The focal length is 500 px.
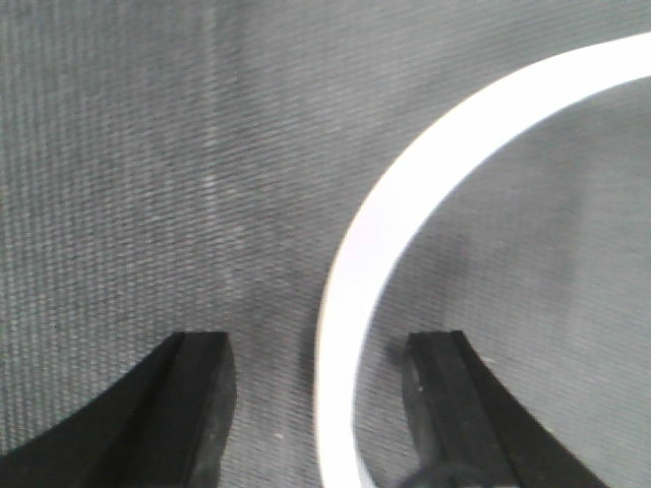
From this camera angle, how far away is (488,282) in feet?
0.38

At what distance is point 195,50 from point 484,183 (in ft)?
0.23

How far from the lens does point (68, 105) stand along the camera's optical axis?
108 millimetres

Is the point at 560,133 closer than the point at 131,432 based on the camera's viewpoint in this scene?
No

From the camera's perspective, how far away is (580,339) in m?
0.12

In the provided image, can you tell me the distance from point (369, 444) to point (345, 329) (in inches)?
1.36

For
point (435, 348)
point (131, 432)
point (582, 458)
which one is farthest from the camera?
point (582, 458)

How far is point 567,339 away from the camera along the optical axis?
12.1cm

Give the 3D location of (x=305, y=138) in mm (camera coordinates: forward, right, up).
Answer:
(109, -2, 18)

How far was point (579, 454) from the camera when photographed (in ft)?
0.41

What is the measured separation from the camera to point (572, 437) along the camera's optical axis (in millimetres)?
125

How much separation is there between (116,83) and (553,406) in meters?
0.13

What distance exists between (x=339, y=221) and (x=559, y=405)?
2.82 inches

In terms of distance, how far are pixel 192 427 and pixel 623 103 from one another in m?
0.11

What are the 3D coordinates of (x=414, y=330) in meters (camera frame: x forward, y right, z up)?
(0.118, 0.023, -0.025)

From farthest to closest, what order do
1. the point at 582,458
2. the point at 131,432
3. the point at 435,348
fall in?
the point at 582,458 → the point at 435,348 → the point at 131,432

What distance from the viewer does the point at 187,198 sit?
0.11 meters

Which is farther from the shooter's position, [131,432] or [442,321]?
[442,321]

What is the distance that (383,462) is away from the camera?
123 millimetres

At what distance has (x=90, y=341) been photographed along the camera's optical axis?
0.12 meters

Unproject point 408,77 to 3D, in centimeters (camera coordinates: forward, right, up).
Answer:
(10.8, 2.0, 3.1)

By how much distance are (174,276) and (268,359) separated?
2.9cm
